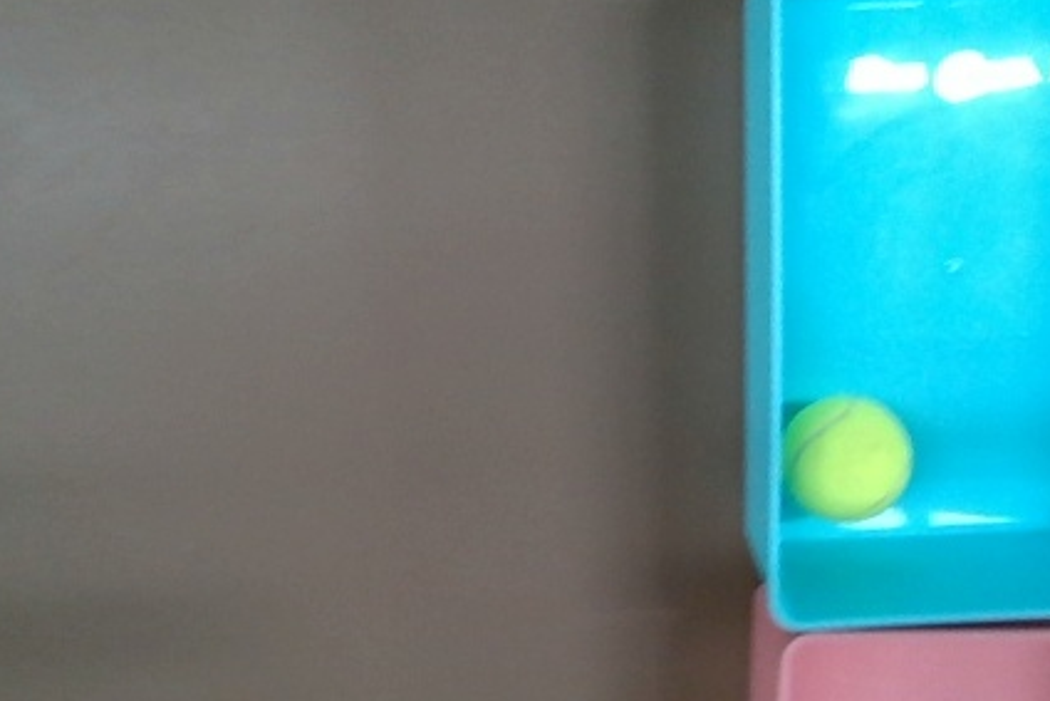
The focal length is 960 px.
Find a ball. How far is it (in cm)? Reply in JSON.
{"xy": [845, 459], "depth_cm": 47.5}
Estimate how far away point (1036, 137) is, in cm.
50.2
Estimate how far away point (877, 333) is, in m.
0.524
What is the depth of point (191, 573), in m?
0.551
